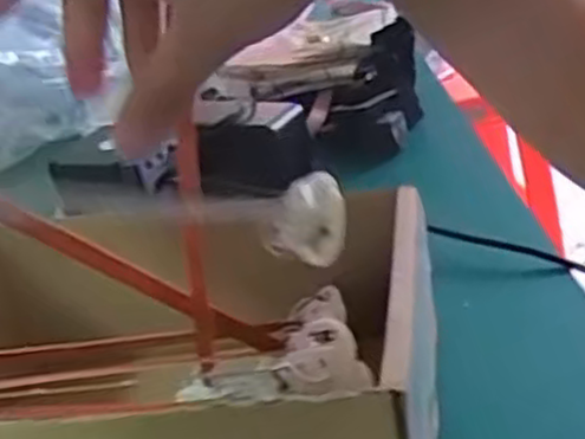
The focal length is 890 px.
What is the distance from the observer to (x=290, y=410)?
1.074 feet

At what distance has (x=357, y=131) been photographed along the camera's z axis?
0.73 m

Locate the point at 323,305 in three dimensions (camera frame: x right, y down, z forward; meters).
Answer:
(0.018, 0.045, 0.478)

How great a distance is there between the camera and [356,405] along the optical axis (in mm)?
323

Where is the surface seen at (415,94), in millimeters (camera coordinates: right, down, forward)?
(108, -110, 773)

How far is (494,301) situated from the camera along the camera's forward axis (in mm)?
524

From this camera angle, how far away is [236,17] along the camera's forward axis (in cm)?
27.7

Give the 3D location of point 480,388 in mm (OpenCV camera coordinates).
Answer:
(97, 87, 452)

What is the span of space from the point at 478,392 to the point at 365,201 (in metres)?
0.11

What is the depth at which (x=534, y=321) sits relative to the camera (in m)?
0.50

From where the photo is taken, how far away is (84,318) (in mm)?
524

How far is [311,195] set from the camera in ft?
1.24

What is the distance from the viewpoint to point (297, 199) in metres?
0.38
